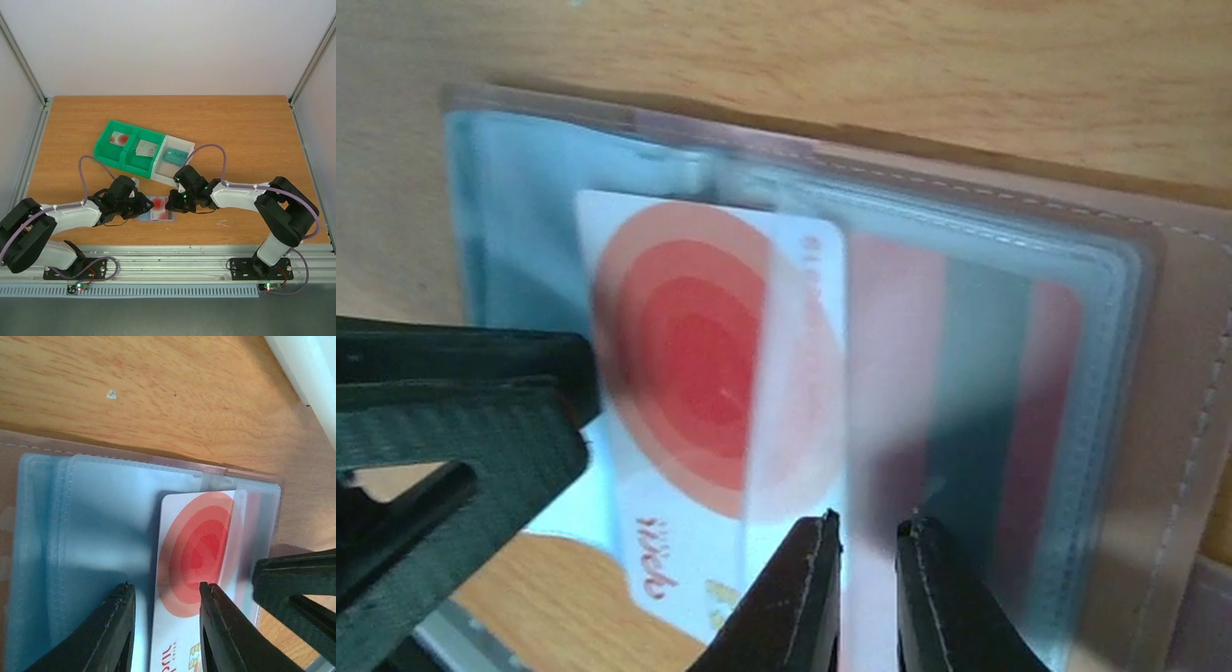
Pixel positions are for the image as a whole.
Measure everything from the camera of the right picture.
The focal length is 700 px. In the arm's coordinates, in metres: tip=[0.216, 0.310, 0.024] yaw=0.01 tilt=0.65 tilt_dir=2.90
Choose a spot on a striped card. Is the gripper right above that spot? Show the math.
Striped card: pixel (984, 385)
Spot straight below the gripper: (898, 527)
Offset right in the picture ≈ 0.011 m
Offset up in the picture ≈ 0.025 m
Picture right, in the arm's axes = (cos(yaw), sin(yaw)) = (cos(0.01), sin(0.01)) = (1.000, 0.010)
Picture up, in the arm's axes = (-sin(yaw), cos(yaw)) = (-0.010, 1.000)
Move = offset right × picture right + offset up × picture up = 0.011 × (1.000, 0.010) + 0.025 × (-0.010, 1.000) = (0.011, 0.025) m
Target = tip + move = (0.216, 0.310) + (0.011, 0.025) = (0.227, 0.335) m
Distance to move = √(0.011² + 0.025²) = 0.027 m
Lined up (within 0.02 m)? 0.027 ≥ 0.02, so no
